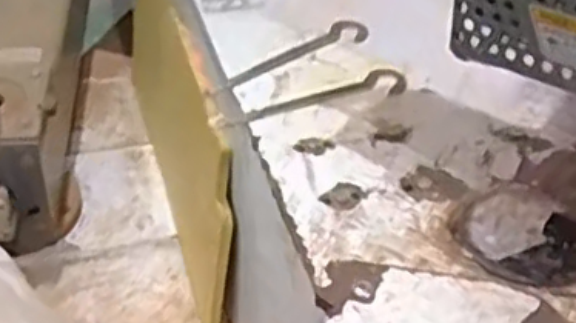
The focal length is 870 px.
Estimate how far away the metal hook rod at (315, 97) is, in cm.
85.7
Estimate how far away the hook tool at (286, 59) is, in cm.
90.4
